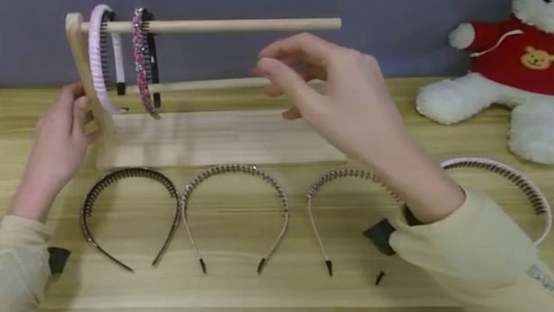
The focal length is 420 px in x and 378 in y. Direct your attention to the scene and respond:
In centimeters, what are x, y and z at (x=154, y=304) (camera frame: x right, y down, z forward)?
(-13.2, 17.7, 45.9)

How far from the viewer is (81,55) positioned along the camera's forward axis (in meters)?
0.370

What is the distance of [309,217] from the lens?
0.539 metres

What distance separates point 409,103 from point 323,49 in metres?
0.395

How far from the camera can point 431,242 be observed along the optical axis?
0.335 m

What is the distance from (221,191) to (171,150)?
0.308 feet

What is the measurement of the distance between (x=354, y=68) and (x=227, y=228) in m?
0.281

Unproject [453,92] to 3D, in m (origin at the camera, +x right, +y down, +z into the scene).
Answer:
(0.235, -0.099, 0.630)

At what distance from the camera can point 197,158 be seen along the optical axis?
56.3 centimetres

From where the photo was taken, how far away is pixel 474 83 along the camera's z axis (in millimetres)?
641

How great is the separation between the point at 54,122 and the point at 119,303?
0.749ft

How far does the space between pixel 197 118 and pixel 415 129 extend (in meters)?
0.311

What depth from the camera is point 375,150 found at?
320 mm

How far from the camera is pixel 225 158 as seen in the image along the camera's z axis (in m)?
0.568

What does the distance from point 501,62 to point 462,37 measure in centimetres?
6.3

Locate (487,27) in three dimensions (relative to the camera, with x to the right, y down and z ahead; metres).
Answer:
(0.284, -0.199, 0.633)

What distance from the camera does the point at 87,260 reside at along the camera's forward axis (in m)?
0.467

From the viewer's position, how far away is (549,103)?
0.643 metres
